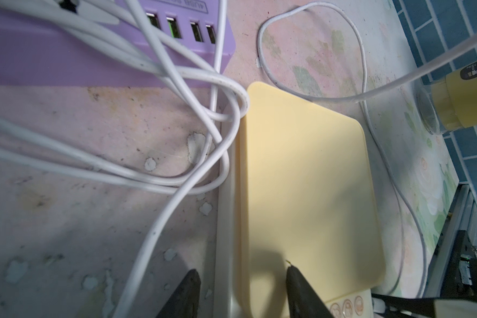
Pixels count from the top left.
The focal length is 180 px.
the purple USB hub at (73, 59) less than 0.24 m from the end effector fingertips yes
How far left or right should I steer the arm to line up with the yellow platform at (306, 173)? right: 0.043 m
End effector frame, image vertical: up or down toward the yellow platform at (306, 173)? up
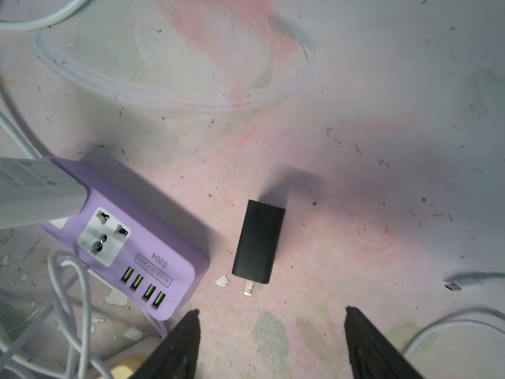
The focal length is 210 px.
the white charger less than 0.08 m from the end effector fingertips no
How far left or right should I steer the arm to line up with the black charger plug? left: 0.008 m
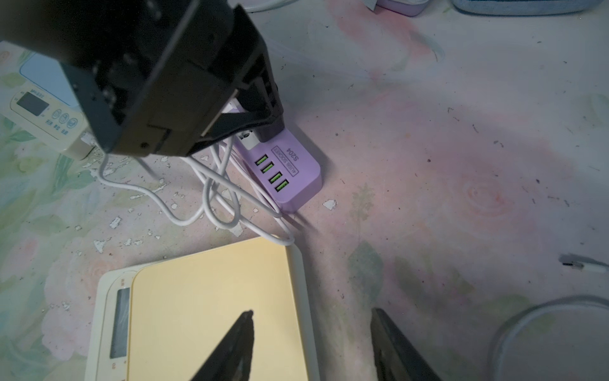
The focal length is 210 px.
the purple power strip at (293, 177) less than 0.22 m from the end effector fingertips yes
